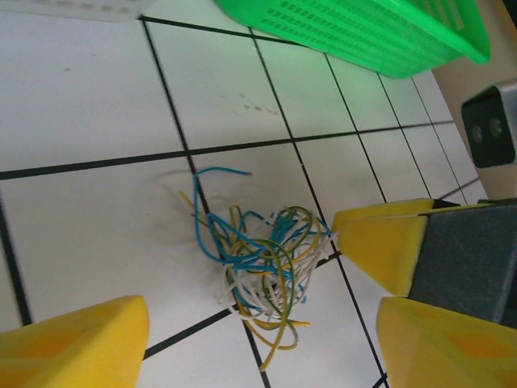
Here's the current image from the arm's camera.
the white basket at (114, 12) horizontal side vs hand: Left.
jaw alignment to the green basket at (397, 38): Right 132 mm / up 72 mm.
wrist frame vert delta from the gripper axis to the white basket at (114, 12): Up 86 mm.
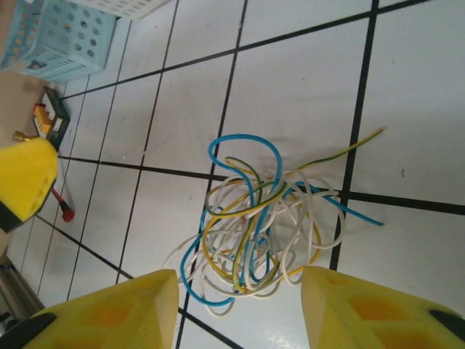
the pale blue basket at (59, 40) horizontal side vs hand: Left.
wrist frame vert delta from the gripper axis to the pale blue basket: Up 68 mm.
